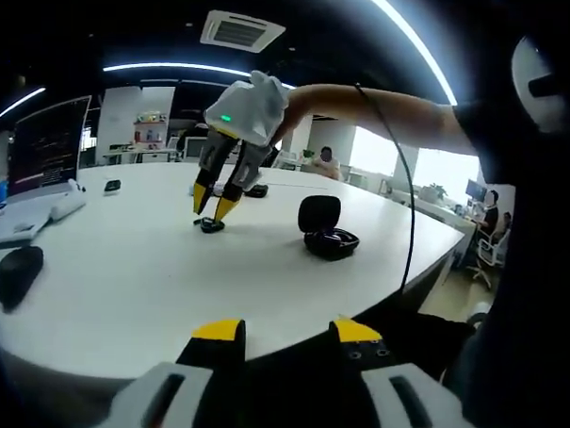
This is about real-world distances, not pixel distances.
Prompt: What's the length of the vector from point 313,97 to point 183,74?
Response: 503.0 centimetres

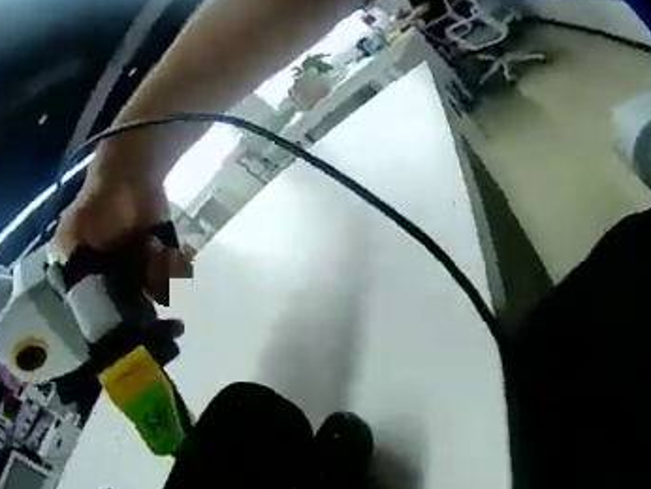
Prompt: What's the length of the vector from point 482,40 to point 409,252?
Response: 290.0 centimetres

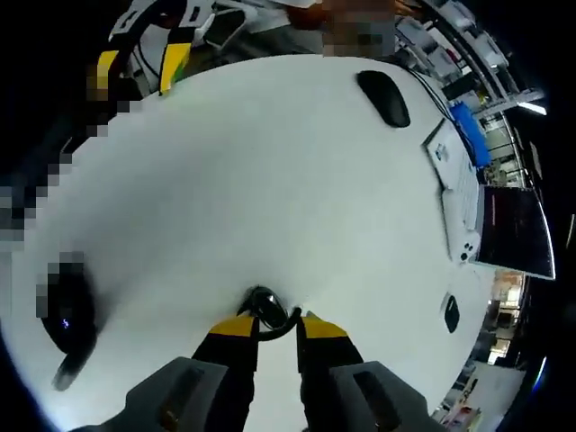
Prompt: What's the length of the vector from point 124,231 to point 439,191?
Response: 40.4 centimetres

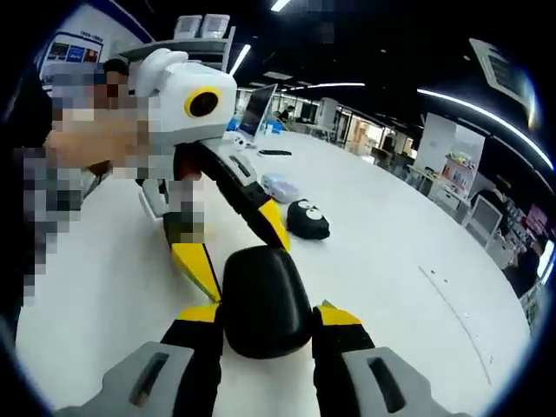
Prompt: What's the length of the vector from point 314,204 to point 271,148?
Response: 44.2 centimetres

